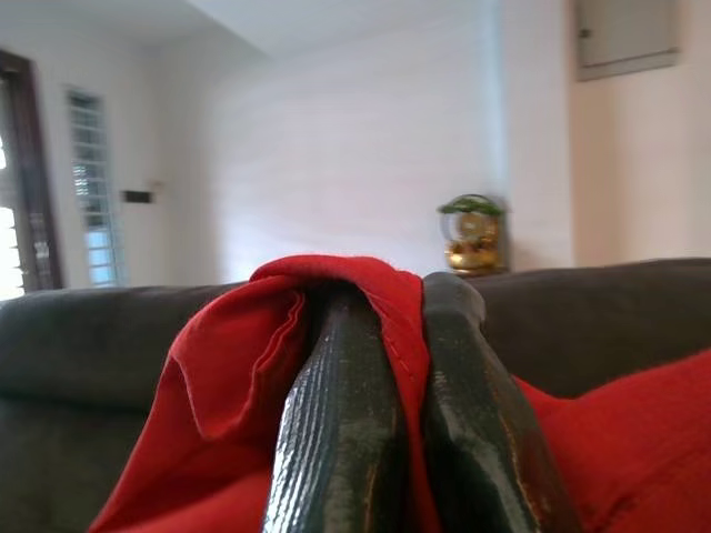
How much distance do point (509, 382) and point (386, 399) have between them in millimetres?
17

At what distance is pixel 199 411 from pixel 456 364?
0.05m

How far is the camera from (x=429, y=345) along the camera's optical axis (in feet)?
0.21

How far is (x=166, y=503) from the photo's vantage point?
0.09m

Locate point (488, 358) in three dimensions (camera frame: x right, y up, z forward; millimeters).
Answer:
(18, -13, 62)

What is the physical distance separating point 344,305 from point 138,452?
2.30 inches

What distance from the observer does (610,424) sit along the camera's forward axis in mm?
66

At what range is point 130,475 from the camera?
0.09 m

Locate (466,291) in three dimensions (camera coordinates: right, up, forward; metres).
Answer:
(0.019, -0.004, 0.079)

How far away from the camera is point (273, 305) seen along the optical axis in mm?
85

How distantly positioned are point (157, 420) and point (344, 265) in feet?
0.18

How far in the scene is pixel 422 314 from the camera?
0.07 meters

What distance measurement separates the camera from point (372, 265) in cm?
7.7

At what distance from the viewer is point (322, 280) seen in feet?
0.27

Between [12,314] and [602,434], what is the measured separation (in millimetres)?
1133

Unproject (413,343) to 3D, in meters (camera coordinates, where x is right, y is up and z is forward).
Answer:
(0.008, -0.011, 0.063)

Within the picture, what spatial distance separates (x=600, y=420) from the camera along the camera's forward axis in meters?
0.07

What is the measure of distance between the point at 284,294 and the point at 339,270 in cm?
1.3
